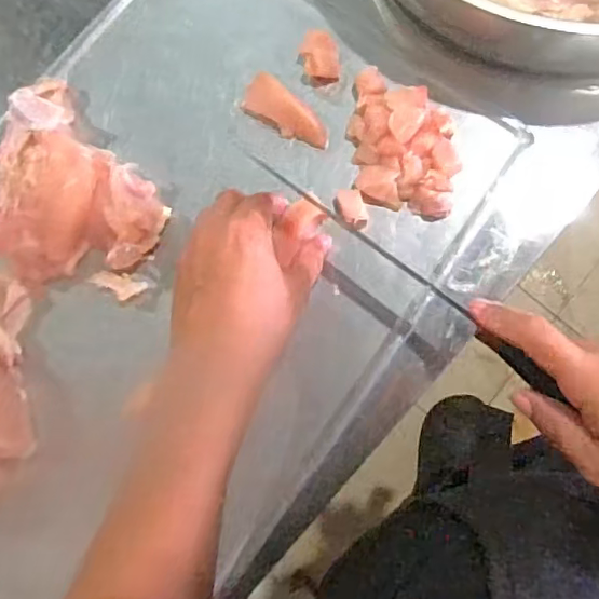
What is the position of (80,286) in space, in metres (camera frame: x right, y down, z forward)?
(-0.144, -0.016, 0.470)

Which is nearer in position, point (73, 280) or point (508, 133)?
point (508, 133)

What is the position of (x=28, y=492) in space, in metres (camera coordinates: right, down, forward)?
(-0.160, 0.112, 0.456)

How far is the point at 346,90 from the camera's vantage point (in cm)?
44.1

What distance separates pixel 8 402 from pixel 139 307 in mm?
93

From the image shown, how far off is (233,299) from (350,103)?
7.04 inches

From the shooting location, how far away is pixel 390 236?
427 mm

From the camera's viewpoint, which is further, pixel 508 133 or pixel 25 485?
pixel 25 485

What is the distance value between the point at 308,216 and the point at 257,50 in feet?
0.46

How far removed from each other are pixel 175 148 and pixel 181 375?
0.19 m

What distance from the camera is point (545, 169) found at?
0.41m

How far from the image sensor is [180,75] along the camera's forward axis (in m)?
0.47

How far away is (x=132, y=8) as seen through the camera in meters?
0.48

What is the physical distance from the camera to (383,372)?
0.42 meters

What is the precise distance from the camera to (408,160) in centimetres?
41.2

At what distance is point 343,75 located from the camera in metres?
0.44

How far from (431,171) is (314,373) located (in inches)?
6.23

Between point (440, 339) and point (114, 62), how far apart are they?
1.049ft

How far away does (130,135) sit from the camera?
18.70 inches

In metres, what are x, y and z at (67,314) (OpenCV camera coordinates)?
(-0.151, 0.003, 0.469)
